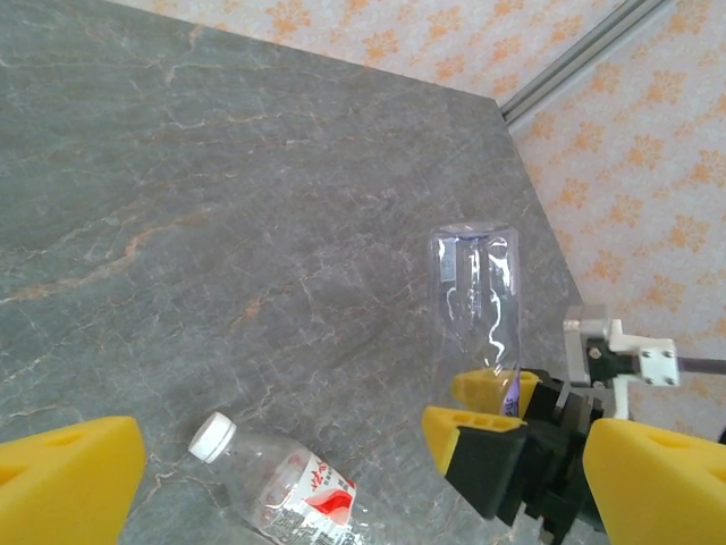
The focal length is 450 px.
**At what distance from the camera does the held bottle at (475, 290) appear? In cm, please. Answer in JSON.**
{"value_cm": 27.5}

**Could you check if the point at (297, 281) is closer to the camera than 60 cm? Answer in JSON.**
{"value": true}

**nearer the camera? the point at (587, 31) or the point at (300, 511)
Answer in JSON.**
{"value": "point at (300, 511)"}

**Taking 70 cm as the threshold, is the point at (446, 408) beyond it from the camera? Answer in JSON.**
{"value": false}

